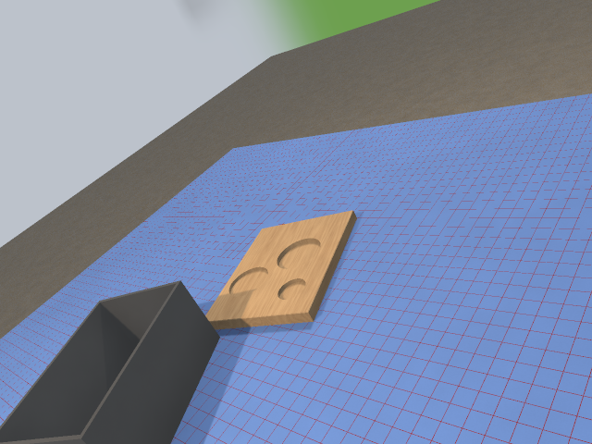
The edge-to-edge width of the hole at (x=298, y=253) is 4.4 centimeters.
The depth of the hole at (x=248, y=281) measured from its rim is 0.3 centimeters.
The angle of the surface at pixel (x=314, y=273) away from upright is 90°.
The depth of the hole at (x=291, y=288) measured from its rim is 0.4 centimeters.
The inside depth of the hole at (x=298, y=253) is 0.5 centimeters.
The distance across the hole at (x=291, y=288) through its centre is 2.5 centimeters.
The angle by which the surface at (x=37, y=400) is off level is 90°.
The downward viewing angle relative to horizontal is 26°.
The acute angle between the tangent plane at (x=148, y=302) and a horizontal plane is 90°.
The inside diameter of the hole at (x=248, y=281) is 3.9 centimeters.
